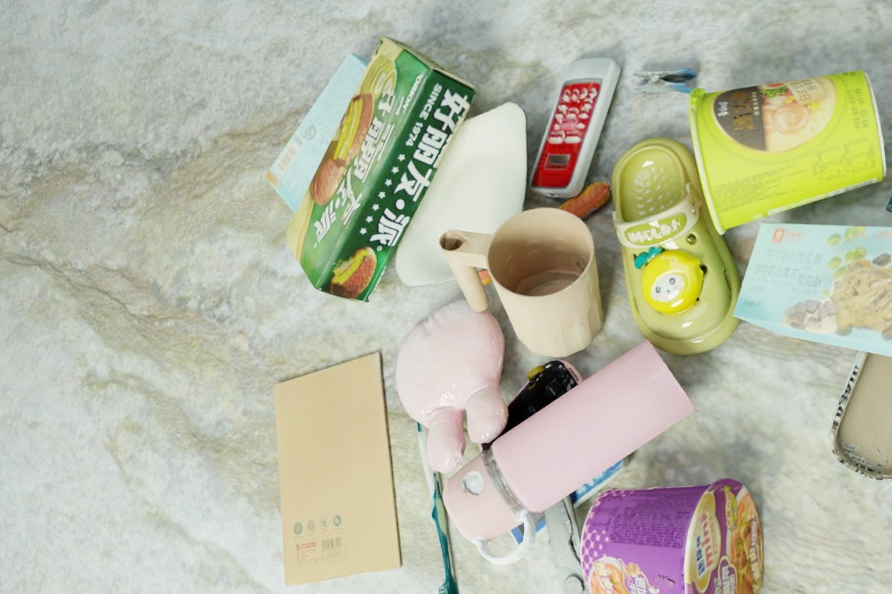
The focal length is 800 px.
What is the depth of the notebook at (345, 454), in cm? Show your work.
Opposite edges: (323, 369), (344, 577)
True span across the line of sight ~ 20.9 cm
Apparent span = sqrt((344 - 323)**2 + (577 - 369)**2) = 209 px
Distance = focal length * true span / apparent span = 800 * 20.9 / 209 = 80.0 cm
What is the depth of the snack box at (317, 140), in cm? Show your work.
Opposite edges: (351, 53), (279, 196)
True span across the line of sight ~ 17.3 cm
Apparent span = sqrt((351 - 279)**2 + (196 - 53)**2) = 160 px
Distance = focal length * true span / apparent span = 800 * 17.3 / 160 = 86.5 cm
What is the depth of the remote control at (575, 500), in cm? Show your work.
Opposite edges: (514, 538), (627, 465)
True span across the line of sight ~ 11.2 cm
Apparent span = sqrt((627 - 514)**2 + (538 - 465)**2) = 135 px
Distance = focal length * true span / apparent span = 800 * 11.2 / 135 = 66.4 cm
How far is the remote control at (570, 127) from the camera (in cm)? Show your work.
Opposite edges: (597, 57), (552, 197)
True span across the line of sight ~ 13.2 cm
Apparent span = sqrt((597 - 552)**2 + (197 - 57)**2) = 147 px
Distance = focal length * true span / apparent span = 800 * 13.2 / 147 = 71.8 cm
